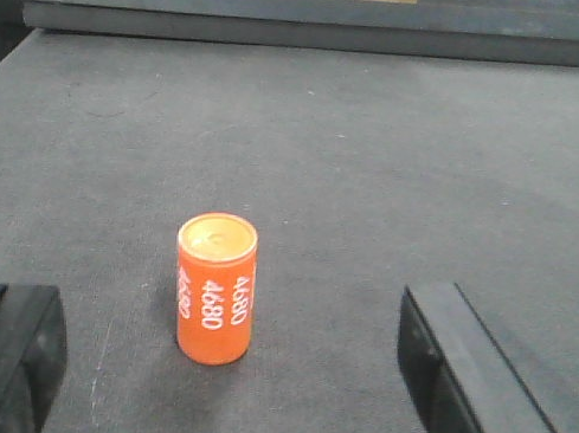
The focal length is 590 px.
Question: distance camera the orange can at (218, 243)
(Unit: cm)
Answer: 33.0 cm.

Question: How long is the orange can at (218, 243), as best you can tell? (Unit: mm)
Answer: 89 mm.

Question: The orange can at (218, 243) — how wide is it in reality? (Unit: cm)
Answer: 4.3 cm.

